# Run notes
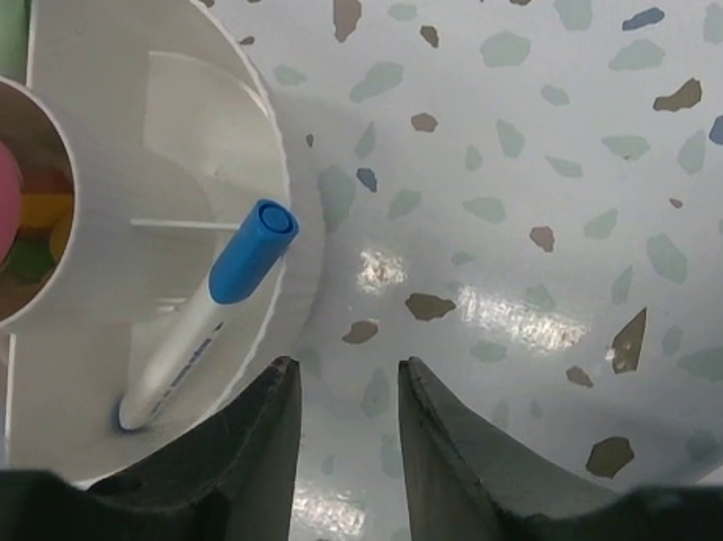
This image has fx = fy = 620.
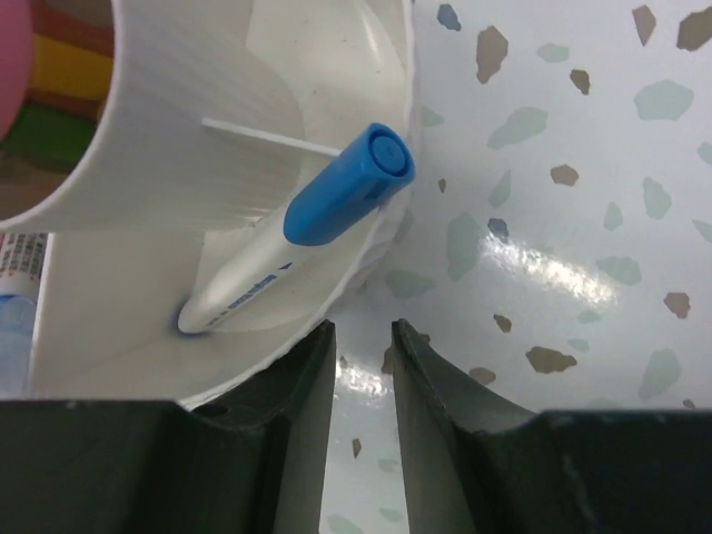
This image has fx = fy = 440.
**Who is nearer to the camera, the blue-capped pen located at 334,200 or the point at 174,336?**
the blue-capped pen located at 334,200

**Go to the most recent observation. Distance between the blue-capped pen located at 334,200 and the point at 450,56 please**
10.9 cm

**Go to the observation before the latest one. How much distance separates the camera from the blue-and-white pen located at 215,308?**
16.3 cm

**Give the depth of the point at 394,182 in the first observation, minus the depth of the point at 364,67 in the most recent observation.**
9.6 cm

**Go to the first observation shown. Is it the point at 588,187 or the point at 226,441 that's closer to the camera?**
the point at 226,441

